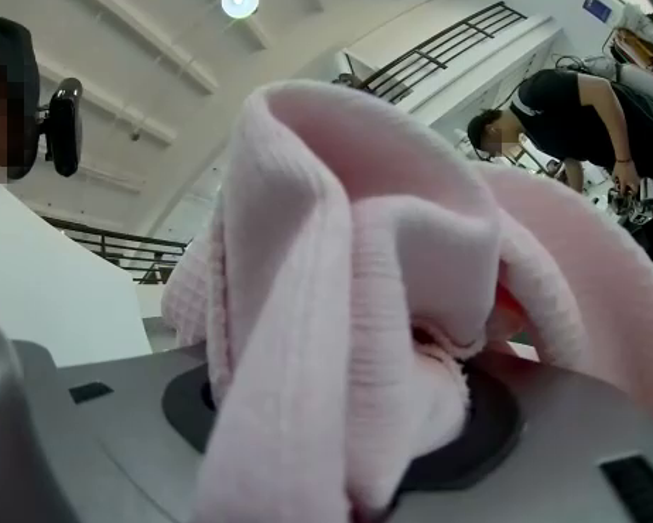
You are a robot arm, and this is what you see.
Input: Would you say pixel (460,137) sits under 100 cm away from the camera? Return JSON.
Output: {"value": false}
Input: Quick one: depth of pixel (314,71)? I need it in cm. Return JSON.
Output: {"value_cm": 326.7}
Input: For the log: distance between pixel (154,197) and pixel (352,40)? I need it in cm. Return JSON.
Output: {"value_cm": 595.5}
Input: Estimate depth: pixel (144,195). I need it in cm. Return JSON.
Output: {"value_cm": 459.7}
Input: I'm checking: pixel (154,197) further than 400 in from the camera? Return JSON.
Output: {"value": false}
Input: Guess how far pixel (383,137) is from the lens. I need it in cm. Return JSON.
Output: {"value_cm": 7.0}
